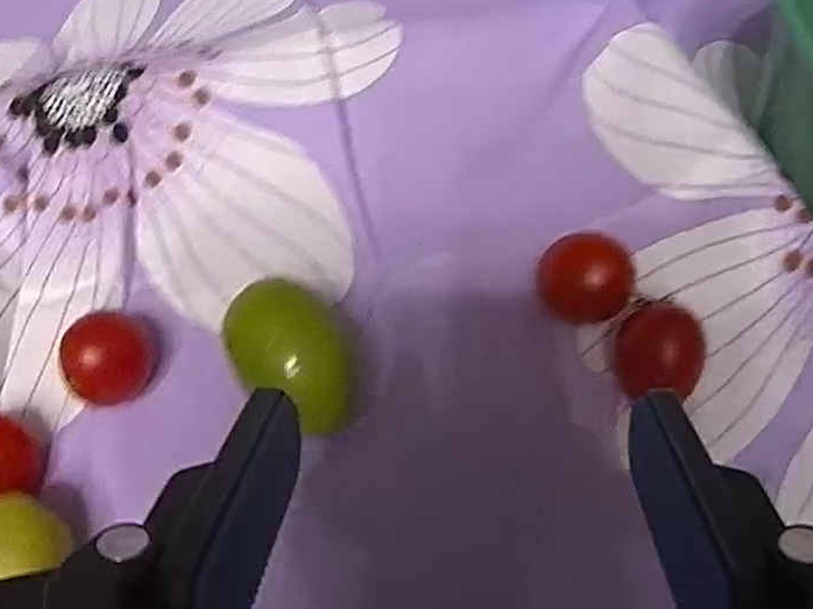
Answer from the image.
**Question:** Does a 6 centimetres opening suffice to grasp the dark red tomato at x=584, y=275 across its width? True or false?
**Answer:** true

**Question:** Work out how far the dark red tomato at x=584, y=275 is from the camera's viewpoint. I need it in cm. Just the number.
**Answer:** 20.6

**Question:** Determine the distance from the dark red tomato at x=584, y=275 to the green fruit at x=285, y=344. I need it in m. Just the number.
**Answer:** 0.087

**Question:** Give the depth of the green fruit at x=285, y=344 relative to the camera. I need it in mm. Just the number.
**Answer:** 176

